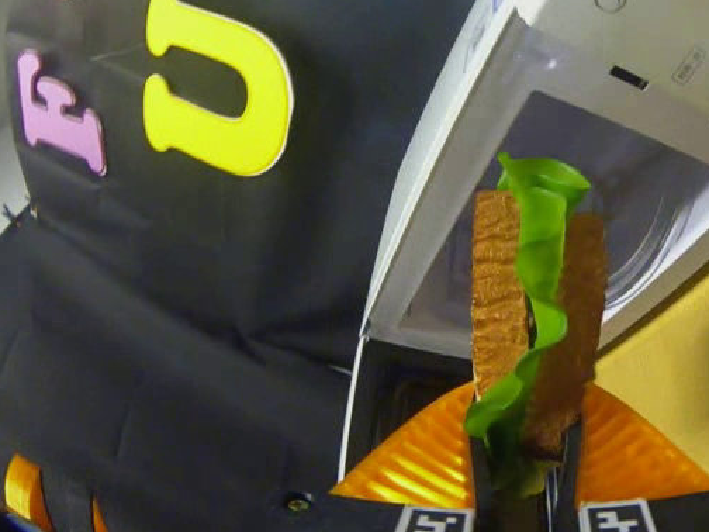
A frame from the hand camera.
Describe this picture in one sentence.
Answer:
A gripper with orange fingers holds a toy-like sandwich of brown bread and green lettuce in front of an open white microwave-like appliance, beside black fabric with foam-like letters on it.
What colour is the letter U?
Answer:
Yellow
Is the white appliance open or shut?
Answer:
It is open.
Depth of the surface at (401, 9) minus depth of the surface at (490, 69) in mm? Format: JSON
Answer:
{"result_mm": 276}
